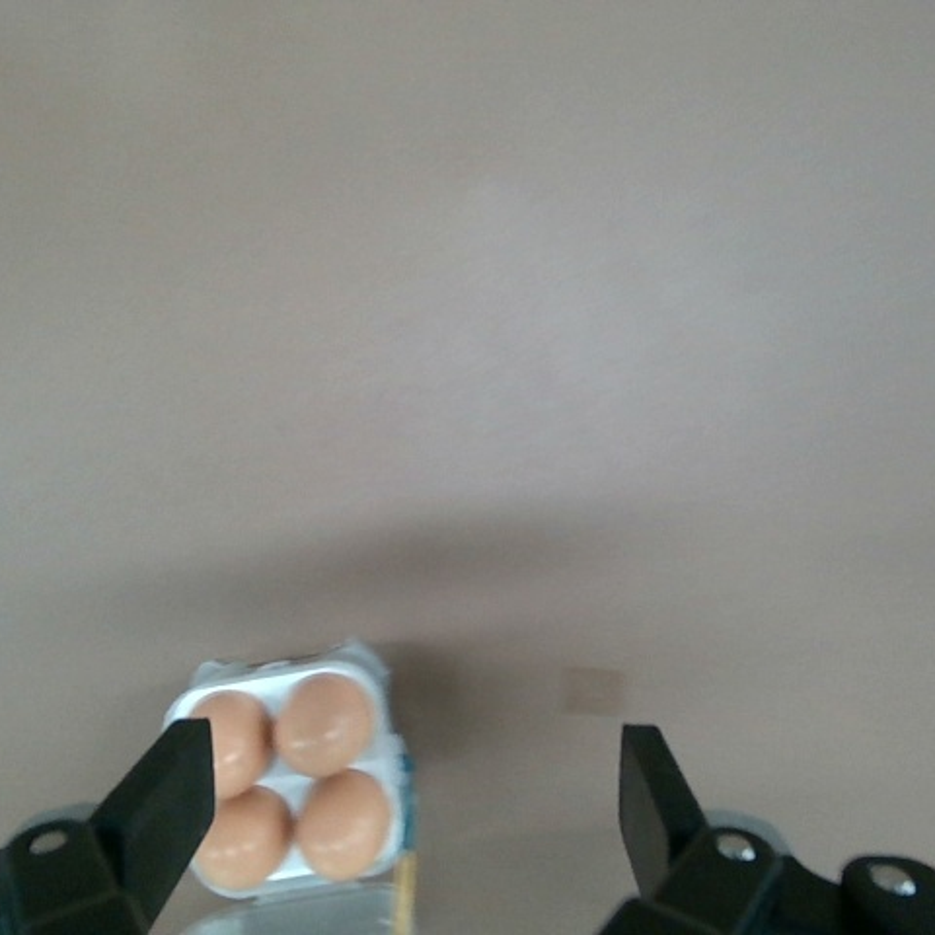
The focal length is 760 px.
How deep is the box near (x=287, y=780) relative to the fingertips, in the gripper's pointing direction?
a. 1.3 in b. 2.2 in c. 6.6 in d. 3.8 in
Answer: c. 6.6 in
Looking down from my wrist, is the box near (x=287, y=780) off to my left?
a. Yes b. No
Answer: a. Yes
